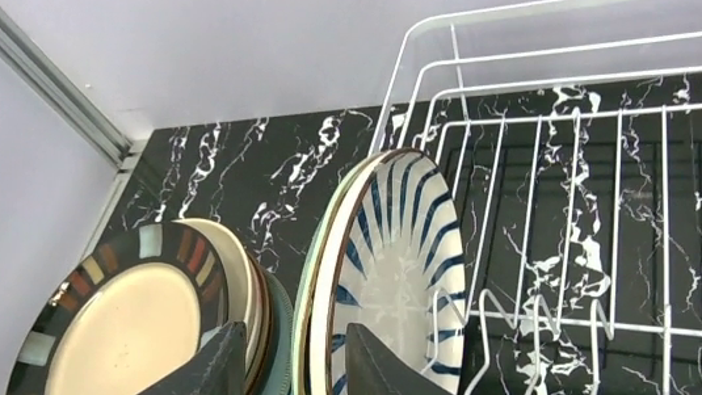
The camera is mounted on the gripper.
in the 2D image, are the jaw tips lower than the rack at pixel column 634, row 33 Yes
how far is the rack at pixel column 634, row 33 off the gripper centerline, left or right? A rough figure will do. Right 268 mm
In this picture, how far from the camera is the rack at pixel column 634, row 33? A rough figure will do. 402 mm
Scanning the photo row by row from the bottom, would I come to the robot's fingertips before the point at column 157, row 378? No
